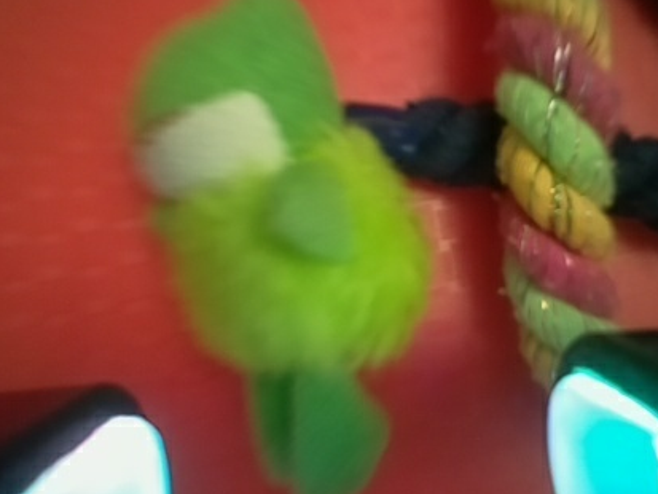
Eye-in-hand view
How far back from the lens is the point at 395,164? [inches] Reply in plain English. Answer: Maybe 3.6 inches.
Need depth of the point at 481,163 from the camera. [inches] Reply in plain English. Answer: Estimated at 3.5 inches.
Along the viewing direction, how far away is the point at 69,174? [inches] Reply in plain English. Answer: Looks like 3.9 inches.
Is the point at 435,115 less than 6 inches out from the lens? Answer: yep
